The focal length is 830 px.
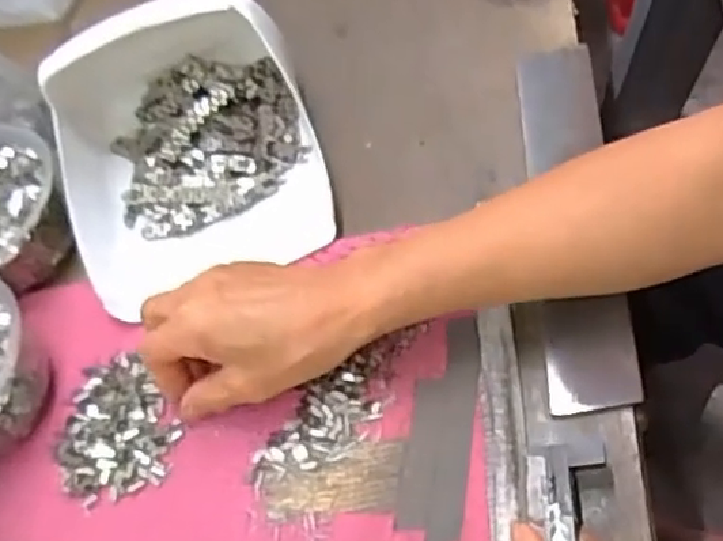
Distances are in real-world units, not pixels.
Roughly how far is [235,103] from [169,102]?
45 mm

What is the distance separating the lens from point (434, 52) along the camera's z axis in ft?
1.915

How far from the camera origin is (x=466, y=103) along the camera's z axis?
0.545 meters

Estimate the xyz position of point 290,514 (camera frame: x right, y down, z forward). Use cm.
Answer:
(-3.3, 12.6, 44.7)

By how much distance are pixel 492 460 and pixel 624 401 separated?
7.5 centimetres

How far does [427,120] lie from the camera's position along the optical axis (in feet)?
1.812

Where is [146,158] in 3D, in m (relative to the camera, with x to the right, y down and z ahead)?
(-0.132, -0.072, 0.576)

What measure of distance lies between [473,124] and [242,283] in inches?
7.37

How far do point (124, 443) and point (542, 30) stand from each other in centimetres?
36.4

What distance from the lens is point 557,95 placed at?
0.520 meters

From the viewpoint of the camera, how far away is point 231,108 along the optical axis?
0.571 metres

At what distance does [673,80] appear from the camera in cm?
97.0

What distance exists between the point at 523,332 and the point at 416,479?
0.097 meters

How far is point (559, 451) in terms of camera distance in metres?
0.394

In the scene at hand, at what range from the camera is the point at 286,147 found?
0.553 meters

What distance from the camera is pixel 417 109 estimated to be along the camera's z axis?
1.836ft

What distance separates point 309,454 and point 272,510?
0.033 meters

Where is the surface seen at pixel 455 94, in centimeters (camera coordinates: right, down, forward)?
(6.5, -11.7, 55.4)
